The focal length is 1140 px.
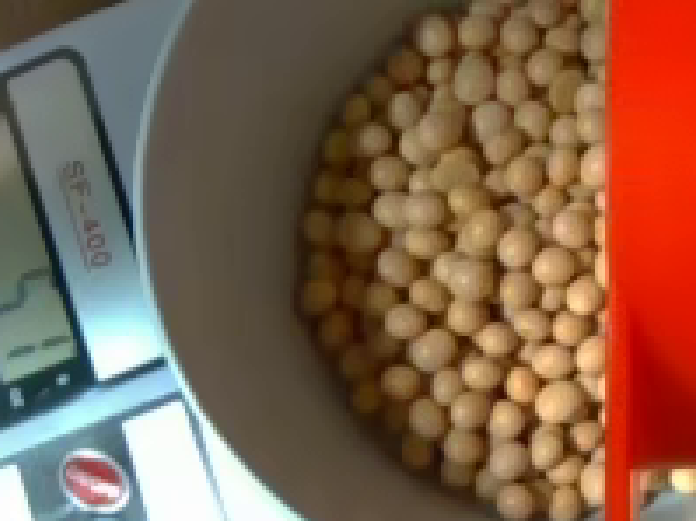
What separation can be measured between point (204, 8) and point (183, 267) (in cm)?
3.7

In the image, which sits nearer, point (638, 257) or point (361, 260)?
point (638, 257)

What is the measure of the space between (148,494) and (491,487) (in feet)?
0.243

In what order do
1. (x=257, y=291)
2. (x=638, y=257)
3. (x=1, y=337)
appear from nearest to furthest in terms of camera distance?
1. (x=638, y=257)
2. (x=257, y=291)
3. (x=1, y=337)

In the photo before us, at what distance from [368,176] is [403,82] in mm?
17

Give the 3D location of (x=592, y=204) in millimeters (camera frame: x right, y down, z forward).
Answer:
(41, -10, 189)

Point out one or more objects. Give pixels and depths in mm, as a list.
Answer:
- round white bowl (225, 96): 183 mm

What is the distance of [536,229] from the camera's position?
0.619 feet

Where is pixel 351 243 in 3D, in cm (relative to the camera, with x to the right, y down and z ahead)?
(0.2, -0.3, 19.8)

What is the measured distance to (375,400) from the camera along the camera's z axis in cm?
19.4

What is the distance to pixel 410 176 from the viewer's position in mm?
197

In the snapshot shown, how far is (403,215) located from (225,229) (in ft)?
0.096

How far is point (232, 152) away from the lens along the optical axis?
0.612ft

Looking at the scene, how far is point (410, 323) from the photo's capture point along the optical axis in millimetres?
192

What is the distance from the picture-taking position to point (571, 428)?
18.5cm

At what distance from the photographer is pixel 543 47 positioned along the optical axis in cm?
19.6

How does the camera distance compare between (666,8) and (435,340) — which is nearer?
(666,8)

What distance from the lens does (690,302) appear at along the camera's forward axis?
4.11 inches
